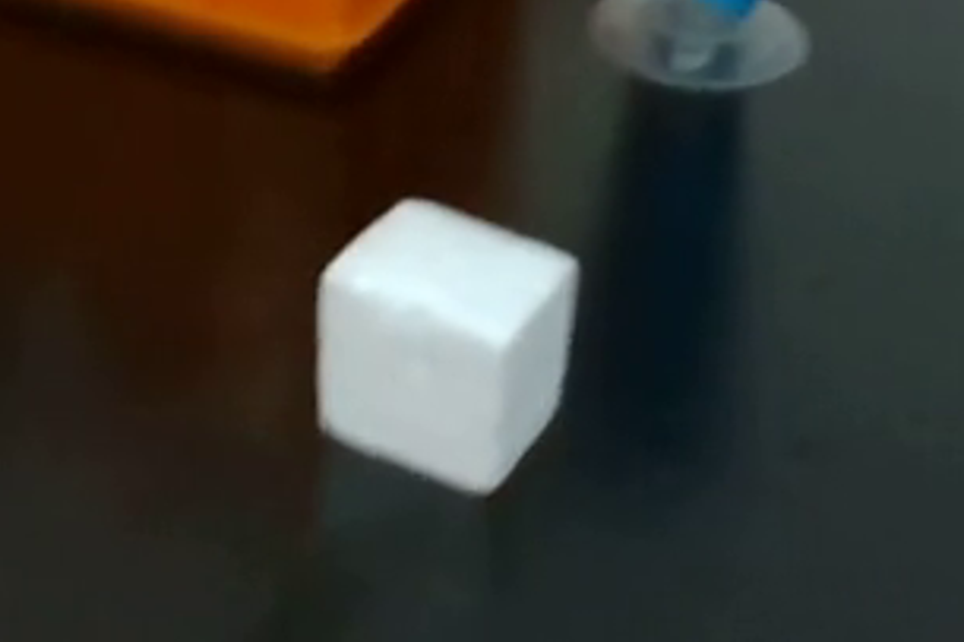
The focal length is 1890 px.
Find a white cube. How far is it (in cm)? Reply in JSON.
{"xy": [450, 346], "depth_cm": 30.6}
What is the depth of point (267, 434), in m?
0.327
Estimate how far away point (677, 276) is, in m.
0.382
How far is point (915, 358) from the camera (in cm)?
36.6
